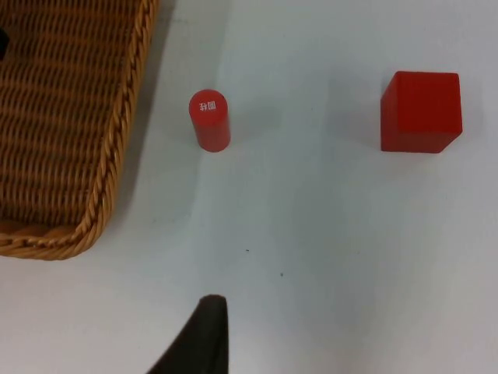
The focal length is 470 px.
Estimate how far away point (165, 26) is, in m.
0.447
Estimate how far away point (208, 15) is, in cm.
44.9
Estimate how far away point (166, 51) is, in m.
0.440
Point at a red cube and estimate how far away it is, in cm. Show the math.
Position in the image: (421, 111)
Endpoints: (420, 152), (423, 71)
Size in pixels = sqrt((423 - 420)**2 + (152 - 71)**2) = 81 px
Real size ~ 6.5 cm
Depth = focal length * real size / size in pixels = 470 * 6.5 / 81 = 37.7 cm
